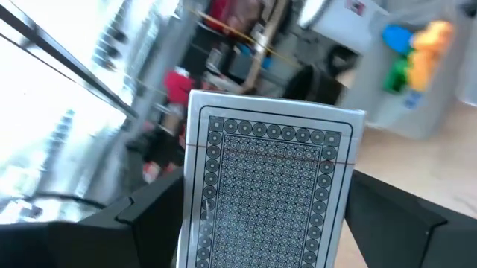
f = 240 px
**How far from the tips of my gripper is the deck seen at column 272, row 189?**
The gap is 1.2 centimetres.

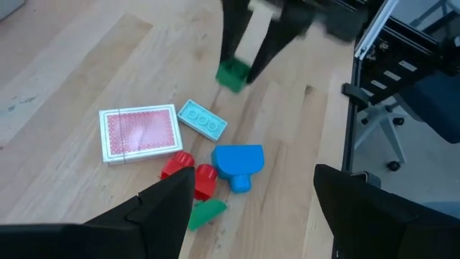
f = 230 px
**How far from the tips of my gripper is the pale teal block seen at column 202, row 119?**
The gap is 22.3 centimetres.

